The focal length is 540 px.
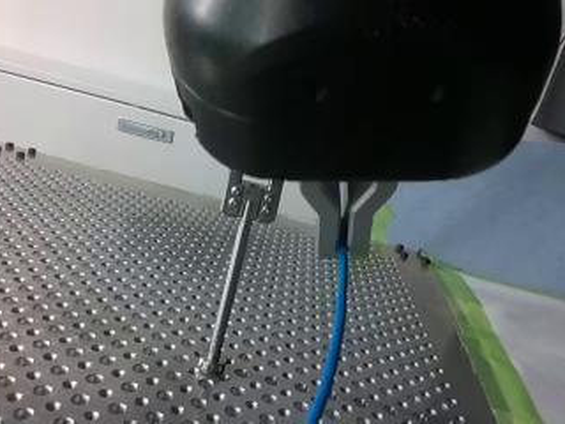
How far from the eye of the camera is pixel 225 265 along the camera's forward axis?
0.511 metres

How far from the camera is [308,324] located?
1.431 ft

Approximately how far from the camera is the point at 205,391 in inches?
12.55

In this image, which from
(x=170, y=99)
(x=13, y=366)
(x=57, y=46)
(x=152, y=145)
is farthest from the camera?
(x=57, y=46)

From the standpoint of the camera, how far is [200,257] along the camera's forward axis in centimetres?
51.8

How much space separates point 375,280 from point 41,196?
0.362 m

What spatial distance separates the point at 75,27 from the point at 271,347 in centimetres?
121.9

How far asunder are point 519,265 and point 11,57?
1.156m

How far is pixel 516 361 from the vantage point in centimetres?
47.2

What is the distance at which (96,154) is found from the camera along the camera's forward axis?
1.193 metres

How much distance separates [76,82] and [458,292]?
3.034 ft

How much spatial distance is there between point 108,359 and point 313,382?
0.132 metres

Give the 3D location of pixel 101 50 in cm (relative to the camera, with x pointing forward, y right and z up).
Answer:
(136.2, -44.7, 39.9)

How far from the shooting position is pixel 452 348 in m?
0.460

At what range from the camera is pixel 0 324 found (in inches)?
13.30

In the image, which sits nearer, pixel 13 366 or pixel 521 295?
pixel 13 366

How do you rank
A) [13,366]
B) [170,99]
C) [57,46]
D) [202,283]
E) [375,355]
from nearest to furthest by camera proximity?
[13,366] < [375,355] < [202,283] < [170,99] < [57,46]

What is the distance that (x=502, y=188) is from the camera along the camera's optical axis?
102.0 cm

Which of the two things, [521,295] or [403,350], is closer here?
[403,350]

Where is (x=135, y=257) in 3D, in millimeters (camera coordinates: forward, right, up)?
(480, -131, -40)

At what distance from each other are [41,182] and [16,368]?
35.3 cm

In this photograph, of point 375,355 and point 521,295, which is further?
point 521,295

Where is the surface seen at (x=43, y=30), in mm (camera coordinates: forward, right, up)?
(1361, -588, 445)
